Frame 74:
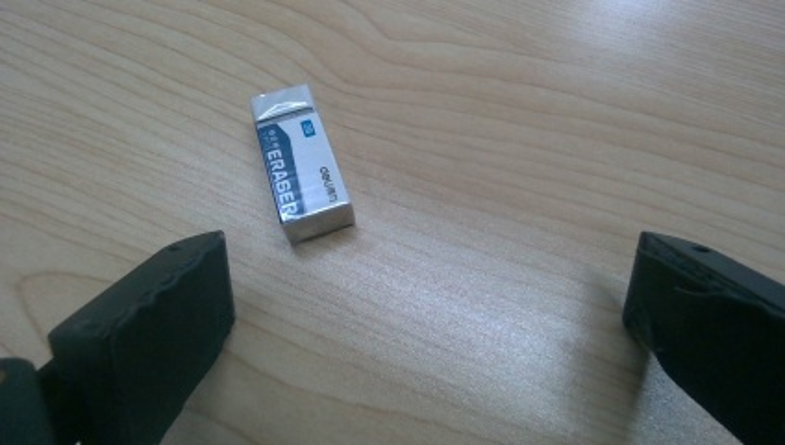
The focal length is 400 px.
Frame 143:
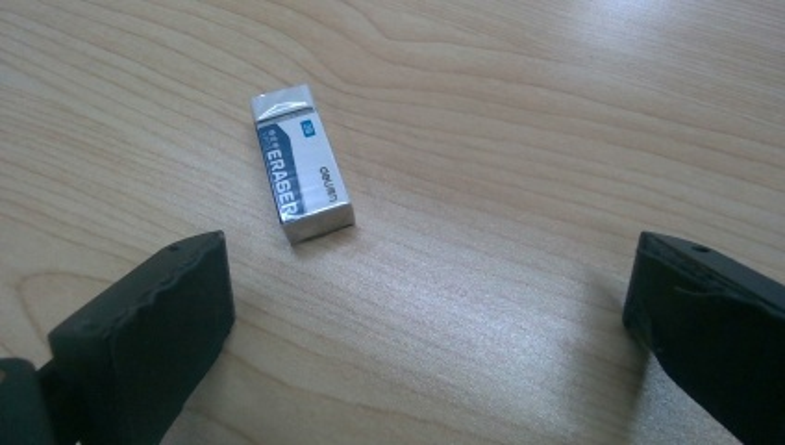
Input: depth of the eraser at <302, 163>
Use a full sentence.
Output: The distance between the lens and the eraser at <302, 163> is 10.3 cm.
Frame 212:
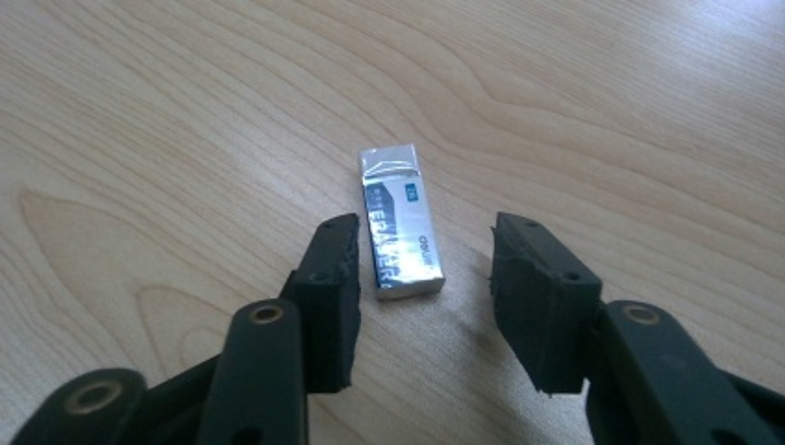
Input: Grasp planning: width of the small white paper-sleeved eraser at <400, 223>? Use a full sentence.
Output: To fit around the small white paper-sleeved eraser at <400, 223>, the fingers should spread 1.7 cm.
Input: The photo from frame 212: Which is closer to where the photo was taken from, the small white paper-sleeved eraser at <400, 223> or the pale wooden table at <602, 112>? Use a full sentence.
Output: The small white paper-sleeved eraser at <400, 223> and the pale wooden table at <602, 112> differ in depth, and the closer of them is the small white paper-sleeved eraser.
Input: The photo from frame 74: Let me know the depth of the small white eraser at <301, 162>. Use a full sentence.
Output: The estimated depth of the small white eraser at <301, 162> from the camera is 10.4 cm.
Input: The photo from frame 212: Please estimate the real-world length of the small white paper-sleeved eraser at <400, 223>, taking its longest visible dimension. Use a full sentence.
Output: Judging from the image, the small white paper-sleeved eraser at <400, 223> is about 4.4 cm long.
